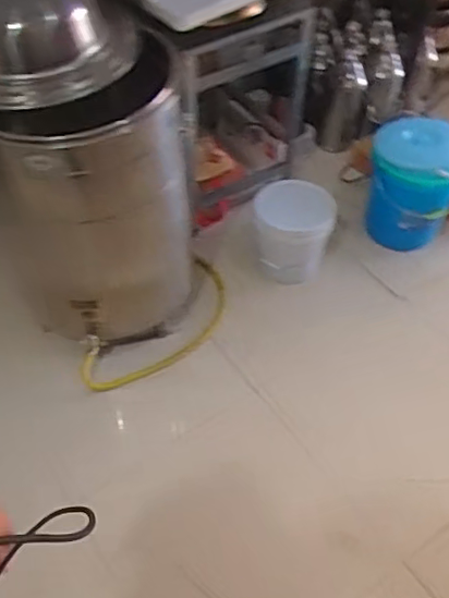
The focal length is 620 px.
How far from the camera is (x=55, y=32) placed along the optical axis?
1.144 metres

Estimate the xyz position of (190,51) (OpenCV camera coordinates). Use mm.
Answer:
(-82, -585, 1475)

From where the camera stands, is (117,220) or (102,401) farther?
(102,401)

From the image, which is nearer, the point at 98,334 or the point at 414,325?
the point at 98,334

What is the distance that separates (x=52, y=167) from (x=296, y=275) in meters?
0.914

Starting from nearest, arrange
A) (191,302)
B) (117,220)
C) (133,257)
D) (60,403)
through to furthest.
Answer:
(117,220), (133,257), (60,403), (191,302)

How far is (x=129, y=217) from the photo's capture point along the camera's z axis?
1.310m

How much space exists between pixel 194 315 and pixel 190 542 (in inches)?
24.36

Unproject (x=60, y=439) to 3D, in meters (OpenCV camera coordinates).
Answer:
(-0.437, 0.375, 1.624)

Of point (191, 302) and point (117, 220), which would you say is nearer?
point (117, 220)

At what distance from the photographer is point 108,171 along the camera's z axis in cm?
121.7

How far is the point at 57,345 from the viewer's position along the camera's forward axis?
1592 millimetres

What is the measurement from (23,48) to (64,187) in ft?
0.873

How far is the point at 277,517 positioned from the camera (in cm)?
150.2

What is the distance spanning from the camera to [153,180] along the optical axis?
1.293m

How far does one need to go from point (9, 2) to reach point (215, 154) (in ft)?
3.283

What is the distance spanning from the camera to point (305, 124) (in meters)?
2.131

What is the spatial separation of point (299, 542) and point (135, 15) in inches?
48.99

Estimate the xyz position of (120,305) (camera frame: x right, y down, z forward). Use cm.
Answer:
(-26.8, 1.7, 158.1)

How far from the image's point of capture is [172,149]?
1323 mm

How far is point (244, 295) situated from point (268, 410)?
38.7cm

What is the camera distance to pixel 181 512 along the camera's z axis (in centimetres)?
150.0

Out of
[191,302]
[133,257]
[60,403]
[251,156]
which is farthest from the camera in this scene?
[251,156]
